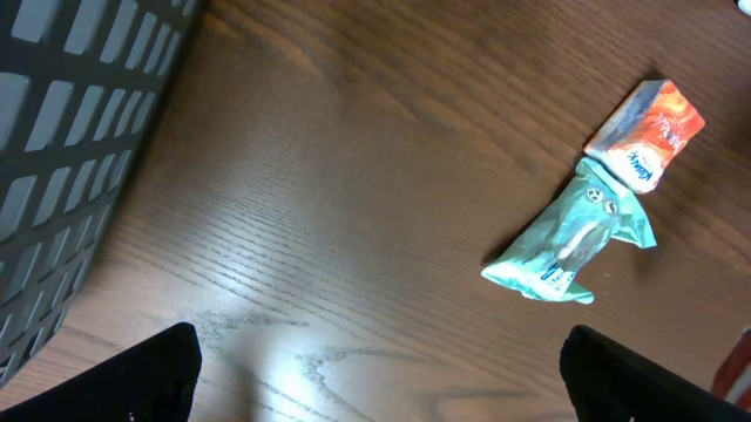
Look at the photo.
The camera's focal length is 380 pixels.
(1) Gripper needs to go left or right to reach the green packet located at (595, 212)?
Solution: Right
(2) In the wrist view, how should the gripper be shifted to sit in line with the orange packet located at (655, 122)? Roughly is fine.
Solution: Right 21 centimetres, up 1 centimetre
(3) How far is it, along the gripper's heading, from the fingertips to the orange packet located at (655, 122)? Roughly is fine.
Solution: About 21 centimetres
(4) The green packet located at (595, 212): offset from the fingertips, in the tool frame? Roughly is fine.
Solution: Right 16 centimetres, down 5 centimetres, forward 18 centimetres
